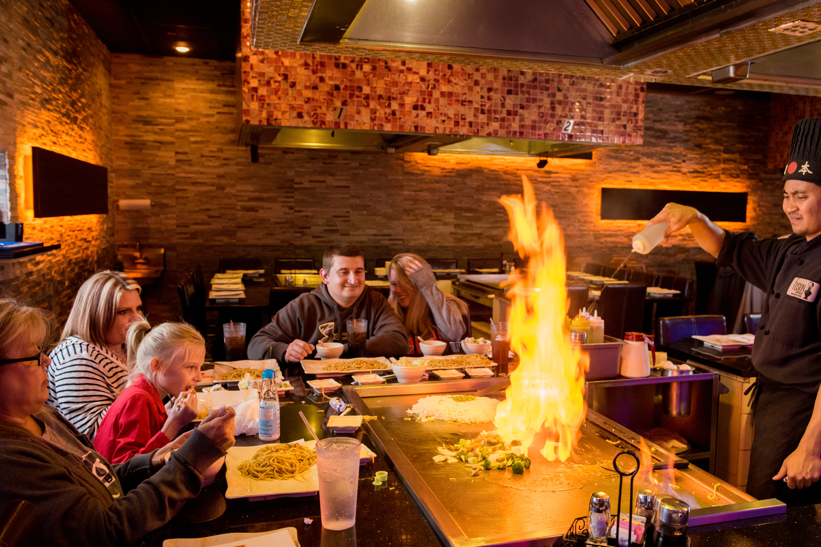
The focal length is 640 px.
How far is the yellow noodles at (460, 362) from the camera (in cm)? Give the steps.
Endpoints: (425, 363), (490, 360)
Real size ~ 31.9 cm
Size in pixels = sqrt((490 - 425)**2 + (363 - 360)**2) = 65 px
Depth = focal length * real size / size in pixels = 640 * 31.9 / 65 = 314.1 cm
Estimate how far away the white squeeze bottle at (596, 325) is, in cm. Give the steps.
Endpoints: (596, 311), (594, 343)
Real size ~ 15.8 cm
Size in pixels = sqrt((596 - 594)**2 + (343 - 311)**2) = 32 px
Depth = focal length * real size / size in pixels = 640 * 15.8 / 32 = 316.0 cm
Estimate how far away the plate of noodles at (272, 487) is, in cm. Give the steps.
Endpoints: (225, 473), (317, 469)
Real size ~ 25.0 cm
Size in pixels = sqrt((317 - 225)**2 + (473 - 469)**2) = 92 px
Depth = focal length * real size / size in pixels = 640 * 25.0 / 92 = 173.9 cm
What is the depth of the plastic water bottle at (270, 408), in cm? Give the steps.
Endpoints: (269, 368), (269, 440)
Real size ~ 23.0 cm
Size in pixels = 440 - 368 = 72 px
Depth = focal length * real size / size in pixels = 640 * 23.0 / 72 = 204.4 cm
